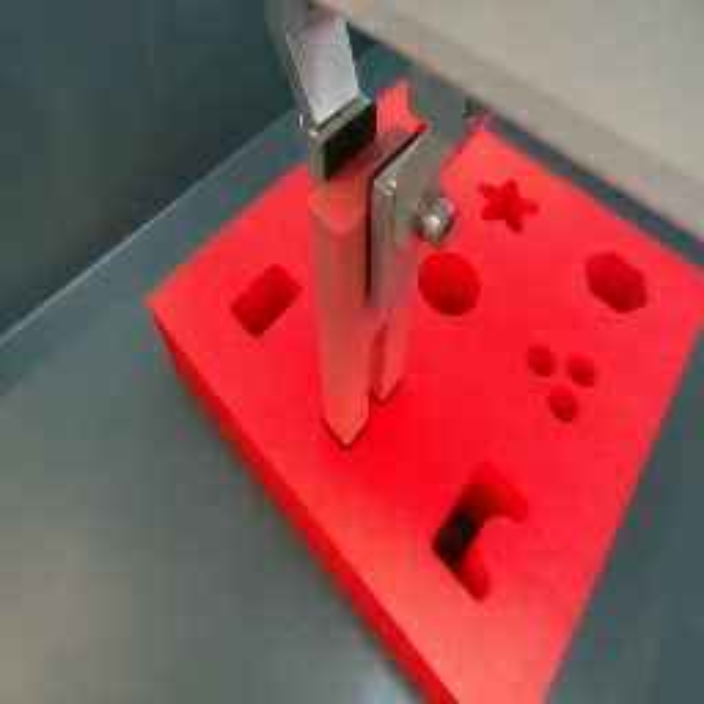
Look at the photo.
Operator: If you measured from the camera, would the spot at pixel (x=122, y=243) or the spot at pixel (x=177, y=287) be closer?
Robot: the spot at pixel (x=177, y=287)
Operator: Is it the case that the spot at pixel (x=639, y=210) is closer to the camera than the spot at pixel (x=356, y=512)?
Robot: nope
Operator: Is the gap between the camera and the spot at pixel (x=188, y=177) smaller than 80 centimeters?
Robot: yep
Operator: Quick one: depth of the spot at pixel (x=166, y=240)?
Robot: 32.1 centimeters
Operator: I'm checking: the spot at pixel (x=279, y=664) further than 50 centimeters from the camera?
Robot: nope
